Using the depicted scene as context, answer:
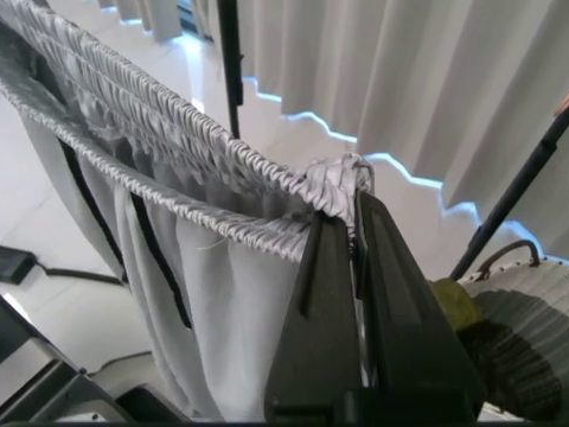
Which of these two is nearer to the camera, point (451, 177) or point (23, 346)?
point (23, 346)

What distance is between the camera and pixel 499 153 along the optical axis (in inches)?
47.44

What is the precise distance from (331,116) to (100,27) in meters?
1.461

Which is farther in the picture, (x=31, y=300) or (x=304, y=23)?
(x=304, y=23)

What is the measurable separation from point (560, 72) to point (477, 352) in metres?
0.803

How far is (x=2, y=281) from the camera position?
3.902ft

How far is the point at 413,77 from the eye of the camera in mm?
1299

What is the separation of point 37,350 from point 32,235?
90.4 cm

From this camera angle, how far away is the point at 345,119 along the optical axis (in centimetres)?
160.4

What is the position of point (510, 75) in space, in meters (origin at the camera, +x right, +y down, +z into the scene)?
(0.644, -0.395, 1.041)

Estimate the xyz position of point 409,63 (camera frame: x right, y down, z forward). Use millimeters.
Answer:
(425, -510, 1273)

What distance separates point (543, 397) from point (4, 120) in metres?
2.164

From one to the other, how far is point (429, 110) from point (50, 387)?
4.165 feet

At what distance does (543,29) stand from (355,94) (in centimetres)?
69.4

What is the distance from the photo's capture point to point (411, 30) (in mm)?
1196

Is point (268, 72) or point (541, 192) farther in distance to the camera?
point (268, 72)

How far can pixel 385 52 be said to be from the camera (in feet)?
4.183

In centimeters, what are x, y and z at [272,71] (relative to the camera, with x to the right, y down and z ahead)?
(-5.5, -64.4, 175.7)

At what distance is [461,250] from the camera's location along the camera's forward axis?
4.341 ft

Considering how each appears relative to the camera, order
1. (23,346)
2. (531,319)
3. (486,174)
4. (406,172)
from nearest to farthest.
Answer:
(23,346) < (531,319) < (486,174) < (406,172)

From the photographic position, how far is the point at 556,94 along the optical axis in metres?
0.995

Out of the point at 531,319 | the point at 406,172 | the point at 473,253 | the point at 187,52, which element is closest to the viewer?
the point at 473,253

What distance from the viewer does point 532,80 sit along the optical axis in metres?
1.013
